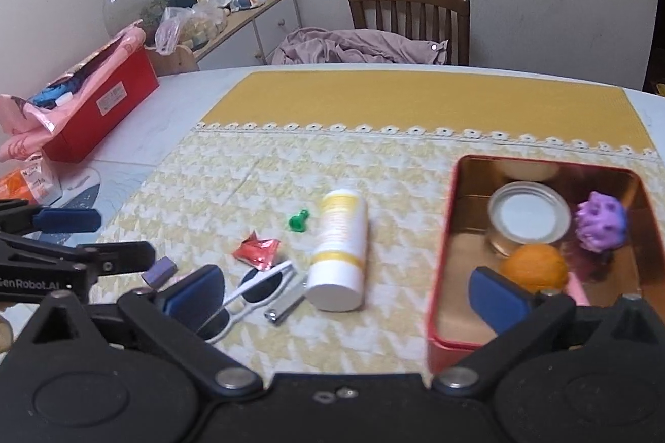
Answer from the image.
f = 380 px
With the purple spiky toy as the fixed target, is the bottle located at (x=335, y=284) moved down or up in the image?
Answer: up
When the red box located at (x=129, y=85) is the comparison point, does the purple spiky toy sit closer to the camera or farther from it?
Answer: closer
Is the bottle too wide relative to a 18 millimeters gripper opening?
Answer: yes
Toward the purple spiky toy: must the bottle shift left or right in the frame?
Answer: right
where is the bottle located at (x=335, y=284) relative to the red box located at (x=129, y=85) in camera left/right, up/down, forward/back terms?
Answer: 461 millimeters to the right; 283 millimeters down; 420 millimeters back
